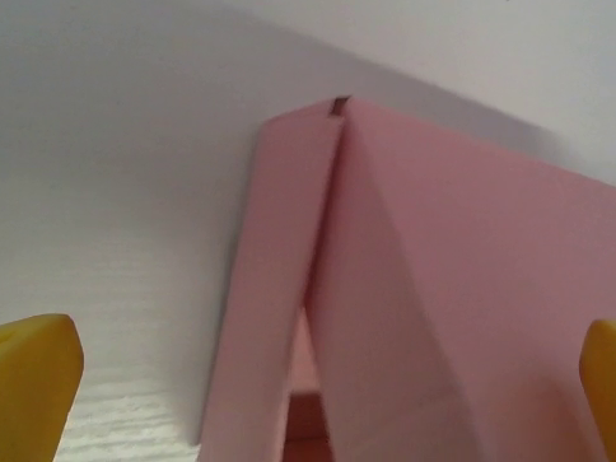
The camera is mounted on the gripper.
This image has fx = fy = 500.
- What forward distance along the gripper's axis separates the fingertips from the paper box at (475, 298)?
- To be level with the paper box at (475, 298), the gripper must still advance 1.3 centimeters.
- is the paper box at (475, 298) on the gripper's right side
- Yes
